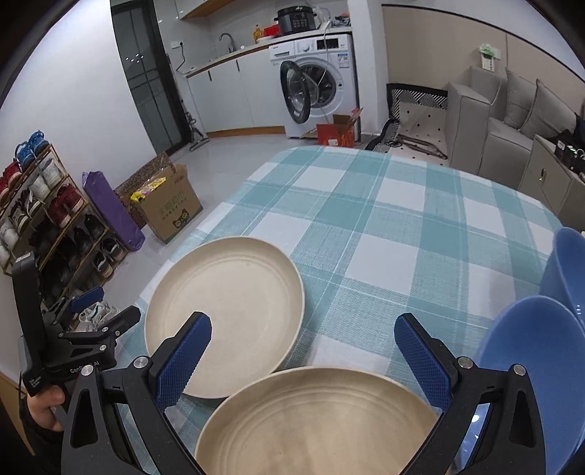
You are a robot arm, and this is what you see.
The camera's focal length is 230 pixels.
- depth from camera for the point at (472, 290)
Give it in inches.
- about 8.0 in
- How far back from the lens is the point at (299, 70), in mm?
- about 977 mm
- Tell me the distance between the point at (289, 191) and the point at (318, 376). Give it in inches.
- about 11.9 in
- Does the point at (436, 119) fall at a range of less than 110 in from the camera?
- yep
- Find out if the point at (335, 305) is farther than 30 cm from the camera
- nope
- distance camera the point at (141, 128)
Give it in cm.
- about 108.0 cm
